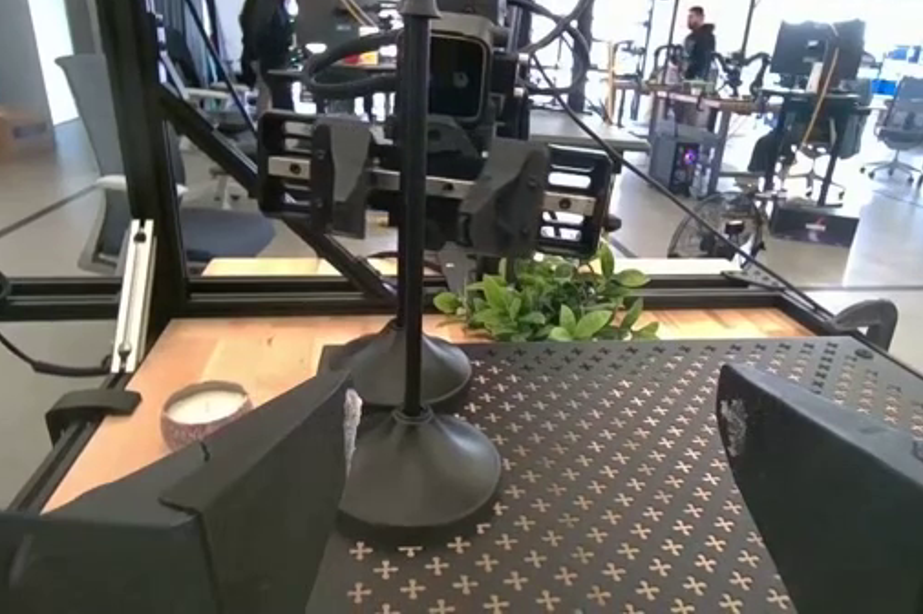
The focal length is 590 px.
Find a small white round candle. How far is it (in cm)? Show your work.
Location: (212, 404)
Opposite edges: (166, 412), (244, 402)
Size in the image = sqrt((244 - 166)^2 + (412 - 402)^2) = 79 px
Real size: about 5.6 cm
Depth = focal length * real size / size in the image = 590 * 5.6 / 79 = 41.8 cm
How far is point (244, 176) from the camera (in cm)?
59.9
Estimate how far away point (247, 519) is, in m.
0.068
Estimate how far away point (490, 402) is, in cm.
27.0
